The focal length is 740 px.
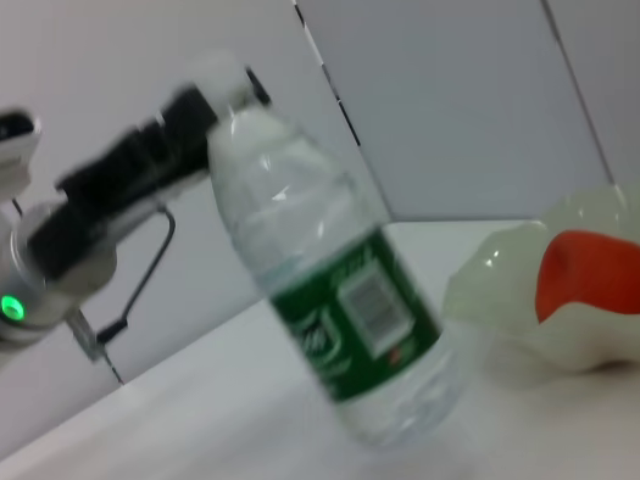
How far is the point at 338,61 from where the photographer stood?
89.0 cm

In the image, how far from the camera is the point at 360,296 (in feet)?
1.040

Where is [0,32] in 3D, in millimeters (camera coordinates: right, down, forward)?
(-328, -214, 780)

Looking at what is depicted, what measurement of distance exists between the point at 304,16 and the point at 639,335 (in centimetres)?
64.0

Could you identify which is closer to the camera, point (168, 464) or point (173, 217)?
point (168, 464)

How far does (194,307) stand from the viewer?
2.895ft

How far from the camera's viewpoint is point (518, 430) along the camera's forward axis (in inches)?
16.25

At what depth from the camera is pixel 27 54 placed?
79.1 centimetres

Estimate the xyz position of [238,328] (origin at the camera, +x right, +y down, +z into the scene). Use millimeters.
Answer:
(-93, 101, 852)

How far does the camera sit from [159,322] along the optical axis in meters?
0.866

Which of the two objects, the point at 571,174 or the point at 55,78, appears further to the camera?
the point at 55,78

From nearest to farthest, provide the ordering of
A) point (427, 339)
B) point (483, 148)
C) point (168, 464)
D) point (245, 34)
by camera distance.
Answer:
point (427, 339) < point (168, 464) < point (483, 148) < point (245, 34)

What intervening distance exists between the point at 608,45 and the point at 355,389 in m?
0.370

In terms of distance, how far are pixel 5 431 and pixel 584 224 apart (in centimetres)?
62.5

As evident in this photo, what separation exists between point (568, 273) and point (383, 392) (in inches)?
6.85

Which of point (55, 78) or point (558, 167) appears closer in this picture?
point (558, 167)

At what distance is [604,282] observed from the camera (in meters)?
0.417

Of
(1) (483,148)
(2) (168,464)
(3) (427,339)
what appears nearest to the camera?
(3) (427,339)

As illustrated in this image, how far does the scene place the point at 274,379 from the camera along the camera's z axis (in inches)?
25.73

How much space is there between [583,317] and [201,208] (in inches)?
22.41

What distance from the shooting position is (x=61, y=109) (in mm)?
808

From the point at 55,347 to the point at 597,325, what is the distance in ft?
2.019

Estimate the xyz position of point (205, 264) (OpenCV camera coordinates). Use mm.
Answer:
(-136, 30, 885)
